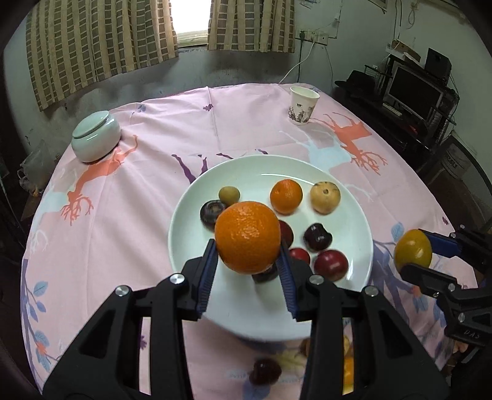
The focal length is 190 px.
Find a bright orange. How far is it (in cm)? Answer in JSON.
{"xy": [248, 228], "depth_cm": 10.2}
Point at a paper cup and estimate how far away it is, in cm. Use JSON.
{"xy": [303, 99], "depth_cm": 36.9}
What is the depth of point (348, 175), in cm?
31.7
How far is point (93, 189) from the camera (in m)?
0.281
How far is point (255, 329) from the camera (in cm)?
15.0
